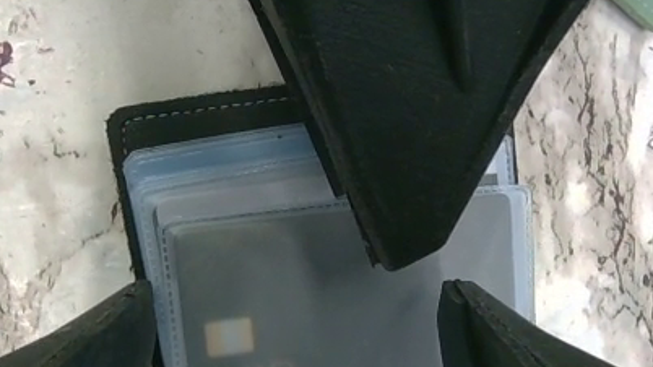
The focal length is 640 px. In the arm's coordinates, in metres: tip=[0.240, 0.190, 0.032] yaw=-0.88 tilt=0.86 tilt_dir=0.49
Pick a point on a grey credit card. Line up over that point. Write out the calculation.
Grey credit card: at (301, 332)
Going straight down, the gripper lands at: (301, 294)
Gap right in the picture ≈ -0.001 m
Gap up in the picture ≈ -0.009 m
Picture right, in the arm's axes = (cos(yaw), sin(yaw)) = (cos(-0.88), sin(-0.88)) = (0.637, -0.771)
Picture up, in the arm's axes = (-sin(yaw), cos(yaw)) = (0.771, 0.637)
Move = gap right * picture right + gap up * picture up = -0.001 * (0.637, -0.771) + (-0.009) * (0.771, 0.637) = (-0.008, -0.005) m
New position = tip + move = (0.240, 0.190) + (-0.008, -0.005) = (0.232, 0.185) m
Length of the move = sqrt((-0.008)^2 + (-0.005)^2) = 0.009 m
Lined up already (within 0.02 m)? 0.009 < 0.02, so yes
